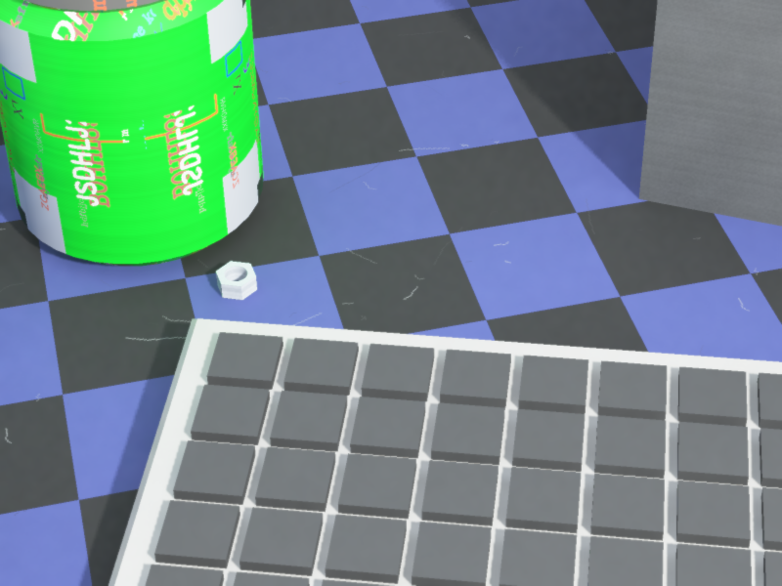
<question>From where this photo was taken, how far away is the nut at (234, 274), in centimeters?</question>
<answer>49.5 centimetres or so.</answer>
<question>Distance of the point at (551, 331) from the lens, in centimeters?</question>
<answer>47.9 centimetres from the camera.</answer>
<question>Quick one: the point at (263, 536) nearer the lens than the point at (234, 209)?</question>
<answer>yes</answer>
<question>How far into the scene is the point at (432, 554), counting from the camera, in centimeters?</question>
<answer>About 40.0 centimetres from the camera.</answer>
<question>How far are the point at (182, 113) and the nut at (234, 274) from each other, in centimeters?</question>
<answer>I get 5.1 centimetres.</answer>
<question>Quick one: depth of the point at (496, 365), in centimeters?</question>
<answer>Depth: 44.5 centimetres.</answer>
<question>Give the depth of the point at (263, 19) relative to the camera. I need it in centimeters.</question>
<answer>Somewhere near 59.6 centimetres.</answer>
